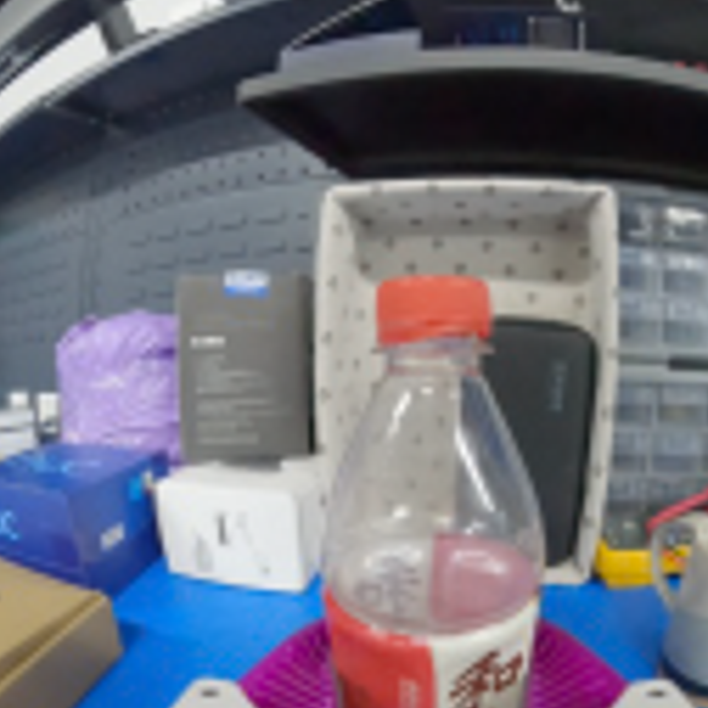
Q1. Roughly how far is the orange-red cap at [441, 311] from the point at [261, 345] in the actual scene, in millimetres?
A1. around 410 mm

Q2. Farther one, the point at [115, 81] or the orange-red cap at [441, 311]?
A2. the point at [115, 81]

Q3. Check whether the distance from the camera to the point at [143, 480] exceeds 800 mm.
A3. no

